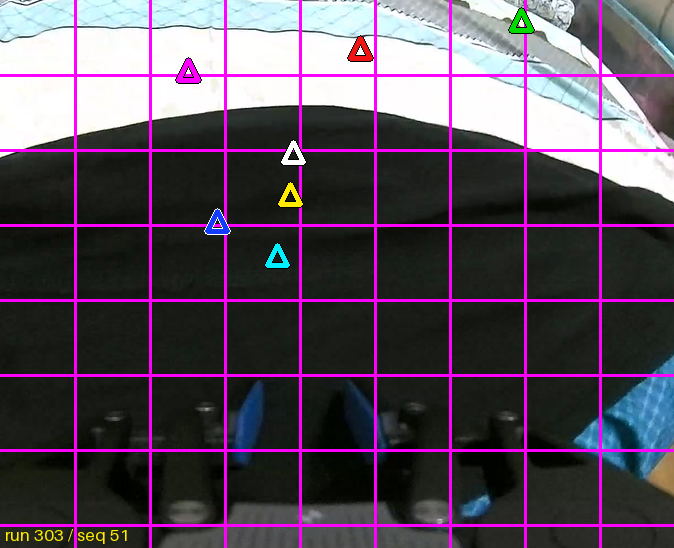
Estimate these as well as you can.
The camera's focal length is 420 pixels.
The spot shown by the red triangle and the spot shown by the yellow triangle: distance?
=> Roughly 22.6 cm
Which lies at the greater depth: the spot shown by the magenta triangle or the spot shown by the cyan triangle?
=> The spot shown by the magenta triangle
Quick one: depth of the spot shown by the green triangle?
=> Roughly 56.7 cm
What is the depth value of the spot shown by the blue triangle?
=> Roughly 17.5 cm
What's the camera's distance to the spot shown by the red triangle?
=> Roughly 33.5 cm
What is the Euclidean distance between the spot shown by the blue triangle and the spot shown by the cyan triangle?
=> Roughly 3.1 cm
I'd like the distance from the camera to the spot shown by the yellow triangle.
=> Roughly 19.1 cm
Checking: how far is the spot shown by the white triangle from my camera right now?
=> Roughly 20.0 cm
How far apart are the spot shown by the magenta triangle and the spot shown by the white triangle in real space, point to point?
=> Roughly 13.9 cm
